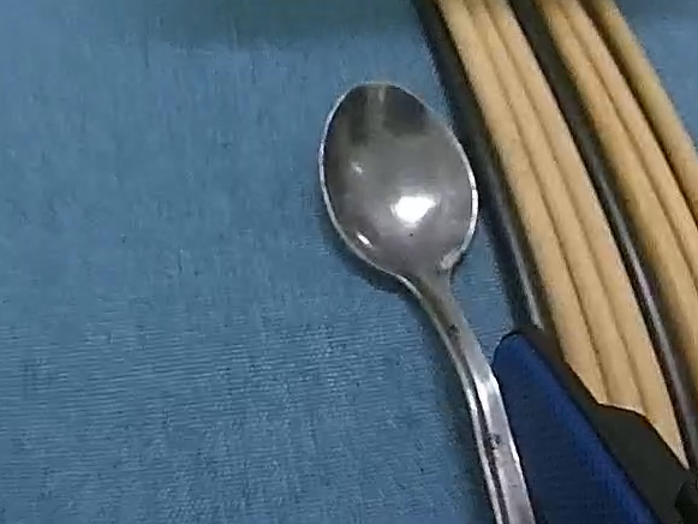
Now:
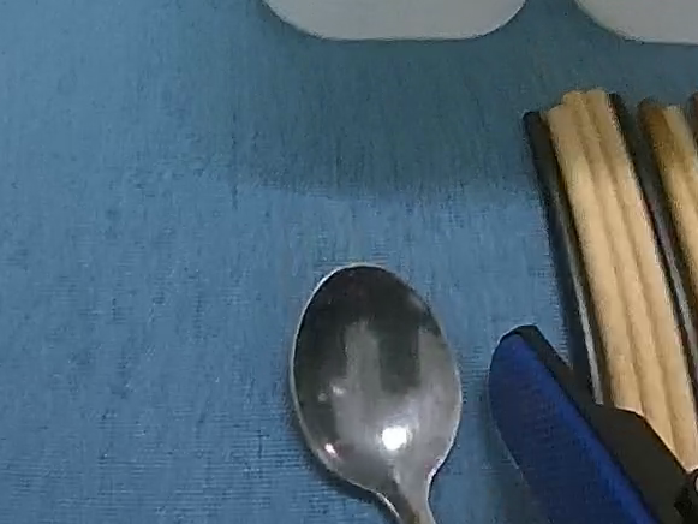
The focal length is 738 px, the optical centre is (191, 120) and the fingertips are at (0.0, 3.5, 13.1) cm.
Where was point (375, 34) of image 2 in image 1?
out of view
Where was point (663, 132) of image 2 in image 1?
out of view
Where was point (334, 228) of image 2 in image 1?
[236, 80]
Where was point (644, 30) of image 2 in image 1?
out of view
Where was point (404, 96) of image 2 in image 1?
out of view
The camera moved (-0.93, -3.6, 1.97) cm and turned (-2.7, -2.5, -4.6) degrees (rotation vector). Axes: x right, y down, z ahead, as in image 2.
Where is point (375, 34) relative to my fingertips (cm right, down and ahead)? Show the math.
In image 1: out of view, so can't triangulate
Depth by eye ≈ 15.5 cm
Right of the camera ≈ 4.0 cm
Down from the camera ≈ -1.9 cm
Offset = (right, down, depth) − fingertips = (4.0, -1.9, 15.5) − (0.0, 3.5, 13.1) = (4.0, -5.4, 2.4) cm
Between the fingers? no
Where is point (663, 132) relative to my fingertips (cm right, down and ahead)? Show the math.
In image 1: out of view, so can't triangulate
Depth by eye ≈ 13.6 cm
Right of the camera ≈ 10.2 cm
Down from the camera ≈ 0.3 cm
Offset = (right, down, depth) − fingertips = (10.2, 0.3, 13.6) − (0.0, 3.5, 13.1) = (10.2, -3.2, 0.5) cm
Between the fingers? no
